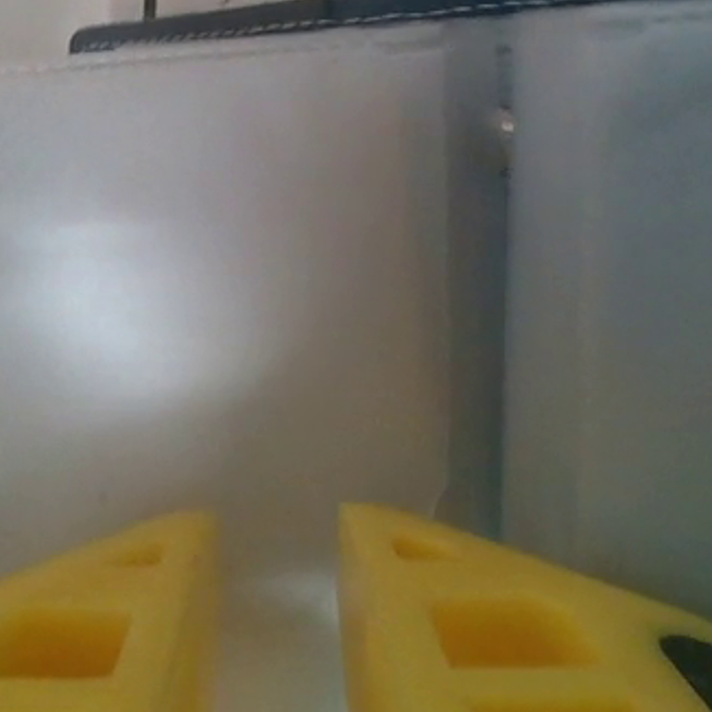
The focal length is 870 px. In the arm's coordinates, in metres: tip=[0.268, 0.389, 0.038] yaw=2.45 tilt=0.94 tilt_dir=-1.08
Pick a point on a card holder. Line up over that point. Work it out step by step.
Card holder: pixel (195, 291)
Spot straight below the gripper: (281, 549)
Error right in the picture ~ -0.008 m
Error up in the picture ~ 0.028 m
Picture right, in the arm's axes = (cos(yaw), sin(yaw)) = (cos(2.45), sin(2.45)) = (-0.770, 0.638)
Picture up, in the arm's axes = (-sin(yaw), cos(yaw)) = (-0.638, -0.770)
Move = error right * picture right + error up * picture up = -0.008 * (-0.770, 0.638) + 0.028 * (-0.638, -0.770) = (-0.012, -0.027) m
Target = tip + move = (0.268, 0.389) + (-0.012, -0.027) = (0.256, 0.362) m
Distance to move = sqrt((-0.012)**2 + (-0.027)**2) = 0.030 m
Lined up already (within 0.02 m)? 0.030 >= 0.02, so no
